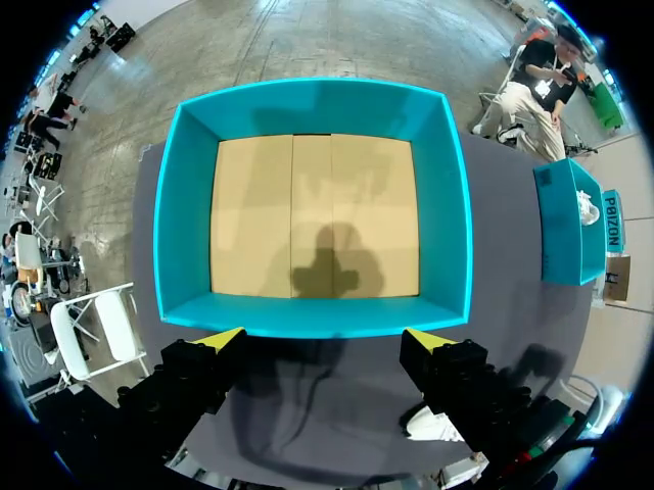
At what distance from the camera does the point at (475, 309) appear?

35 cm

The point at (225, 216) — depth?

34 cm

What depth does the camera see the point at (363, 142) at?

34 cm

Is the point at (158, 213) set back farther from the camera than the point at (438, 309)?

No

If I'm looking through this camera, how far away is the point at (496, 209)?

35 cm

